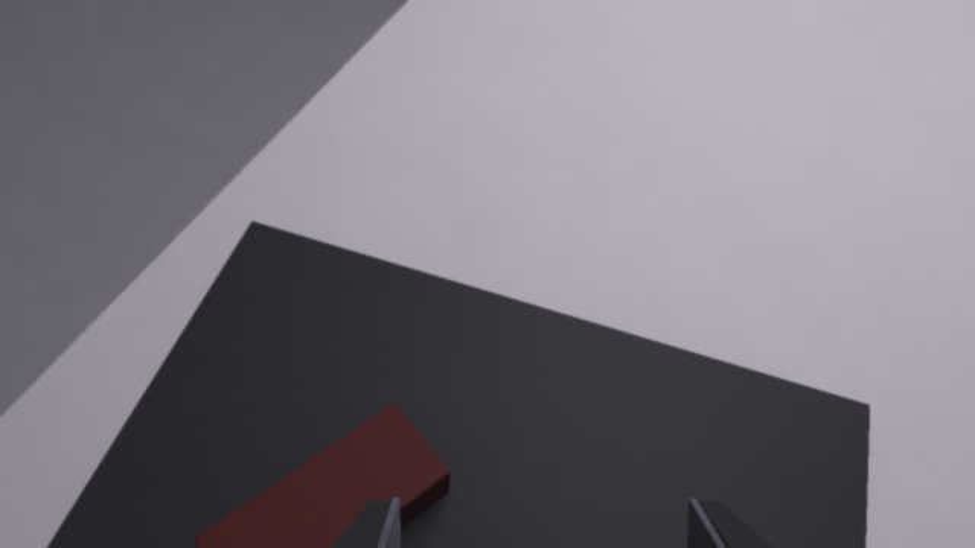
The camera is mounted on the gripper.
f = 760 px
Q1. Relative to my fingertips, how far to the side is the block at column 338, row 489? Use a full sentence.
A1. To be in line with the block at column 338, row 489, the fingertips should slide 8.1 cm left.

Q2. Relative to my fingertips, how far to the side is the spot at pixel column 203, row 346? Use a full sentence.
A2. To be in line with the spot at pixel column 203, row 346, the fingertips should slide 16.9 cm left.

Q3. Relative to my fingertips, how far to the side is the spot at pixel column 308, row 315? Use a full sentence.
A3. To be in line with the spot at pixel column 308, row 315, the fingertips should slide 11.6 cm left.

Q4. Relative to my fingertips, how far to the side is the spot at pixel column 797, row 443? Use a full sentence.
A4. To be in line with the spot at pixel column 797, row 443, the fingertips should slide 14.8 cm right.

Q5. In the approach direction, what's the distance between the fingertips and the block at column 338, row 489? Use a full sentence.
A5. Ignoring sideways offset, the block at column 338, row 489 is ahead of the fingertips along the tool axis by 16.6 cm.

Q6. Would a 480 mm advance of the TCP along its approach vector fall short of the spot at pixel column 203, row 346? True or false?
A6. False.

